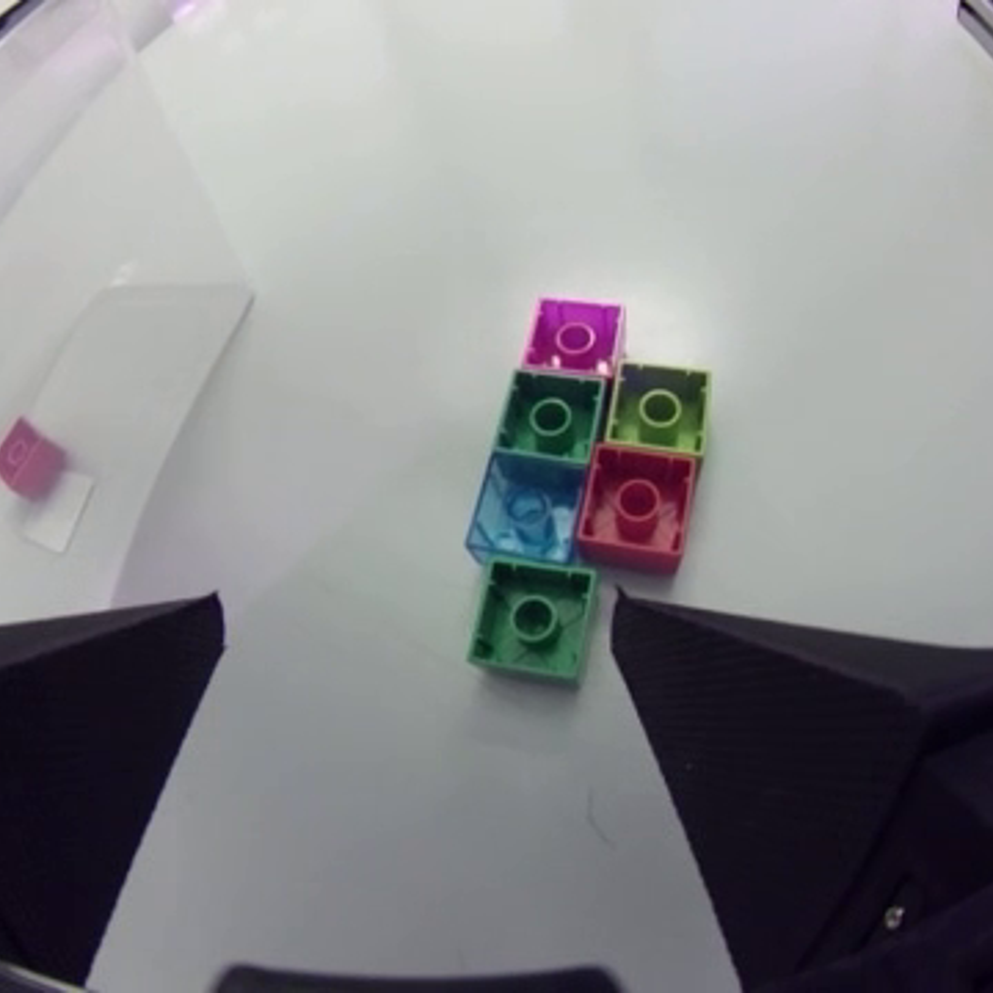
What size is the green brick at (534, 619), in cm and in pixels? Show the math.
Physical span ≈ 3.3 cm
Edge pixels: (478, 611), (590, 627)
Span in the image = √((590 − 478)² + (627 − 611)²) = 113 px
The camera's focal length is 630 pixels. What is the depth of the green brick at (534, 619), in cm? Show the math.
Depth = focal length × physical span ÷ span in the image = 630 × 3.3 ÷ 113 = 18.4 cm
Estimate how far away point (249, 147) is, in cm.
38.0
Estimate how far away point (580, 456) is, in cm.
19.6
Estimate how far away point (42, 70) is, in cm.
14.1
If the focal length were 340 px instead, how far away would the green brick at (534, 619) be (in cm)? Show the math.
Depth = focal length × physical span ÷ span in the image = 340 × 3.3 ÷ 113 = 9.9 cm
